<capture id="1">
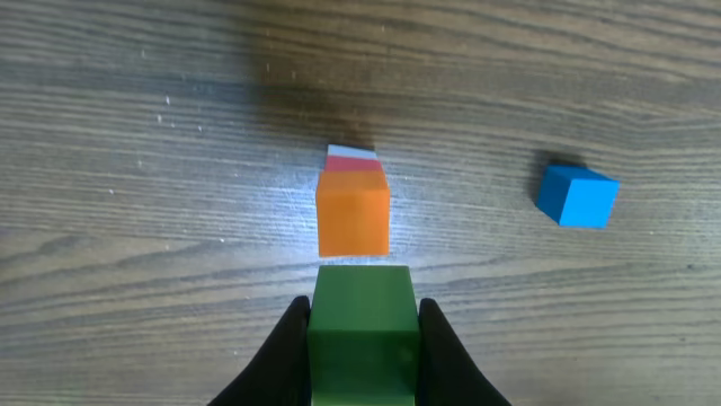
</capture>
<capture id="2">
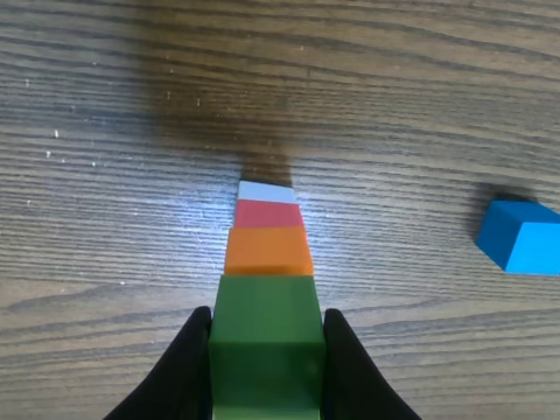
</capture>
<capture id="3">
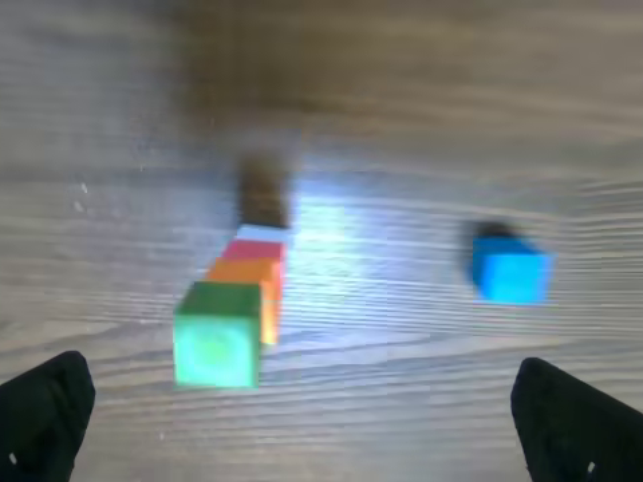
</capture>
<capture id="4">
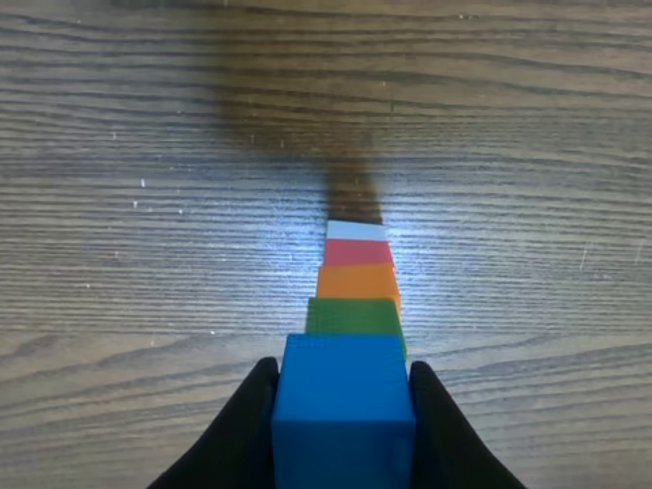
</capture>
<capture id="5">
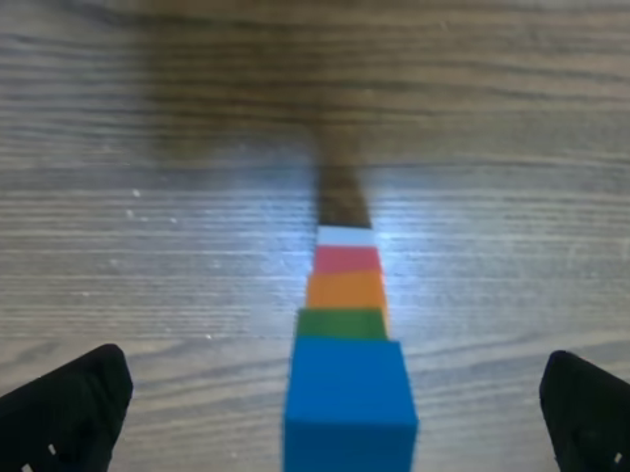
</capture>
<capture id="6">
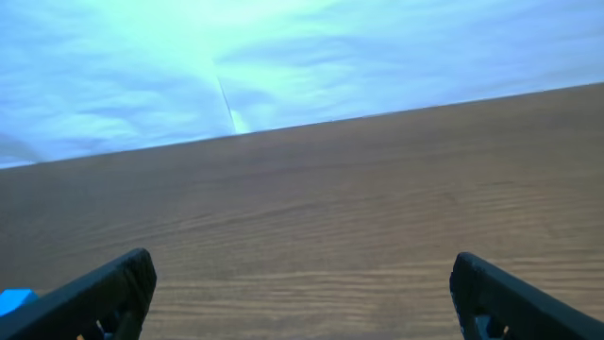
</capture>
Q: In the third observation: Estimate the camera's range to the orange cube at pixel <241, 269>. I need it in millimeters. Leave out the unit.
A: 156
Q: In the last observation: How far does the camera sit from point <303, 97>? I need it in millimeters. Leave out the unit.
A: 636
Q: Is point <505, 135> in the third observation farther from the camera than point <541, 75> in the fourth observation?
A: Yes.
